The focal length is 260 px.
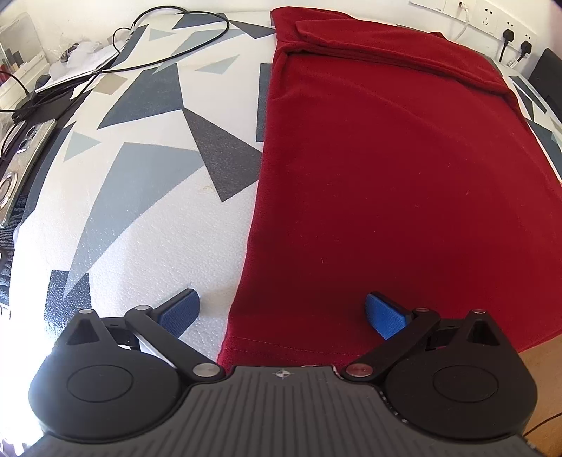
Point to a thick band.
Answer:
[386,49]

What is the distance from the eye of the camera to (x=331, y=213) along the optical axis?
17.1cm

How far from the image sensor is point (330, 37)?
0.271 m

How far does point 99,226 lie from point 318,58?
0.288m

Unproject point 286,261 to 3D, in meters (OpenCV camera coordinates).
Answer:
(0.002, 0.017, 0.157)

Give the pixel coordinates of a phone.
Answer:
(21, 154)

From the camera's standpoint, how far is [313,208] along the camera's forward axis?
0.566 ft

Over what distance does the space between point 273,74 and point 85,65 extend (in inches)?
16.49

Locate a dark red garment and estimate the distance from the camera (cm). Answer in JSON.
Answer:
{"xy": [393, 168], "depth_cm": 18.9}

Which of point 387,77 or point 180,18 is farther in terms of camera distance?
point 180,18

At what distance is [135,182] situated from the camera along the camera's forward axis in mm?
191

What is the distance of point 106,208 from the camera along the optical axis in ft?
0.594

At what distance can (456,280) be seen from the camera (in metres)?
0.152

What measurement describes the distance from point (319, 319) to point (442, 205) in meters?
0.130

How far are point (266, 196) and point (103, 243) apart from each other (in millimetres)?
130

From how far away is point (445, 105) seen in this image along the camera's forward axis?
0.230 meters

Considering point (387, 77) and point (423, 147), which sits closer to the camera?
point (423, 147)

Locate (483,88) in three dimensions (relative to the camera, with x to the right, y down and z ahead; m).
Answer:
(0.294, -0.209, 0.255)

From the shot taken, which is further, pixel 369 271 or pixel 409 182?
pixel 409 182

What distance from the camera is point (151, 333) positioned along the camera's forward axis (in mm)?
76
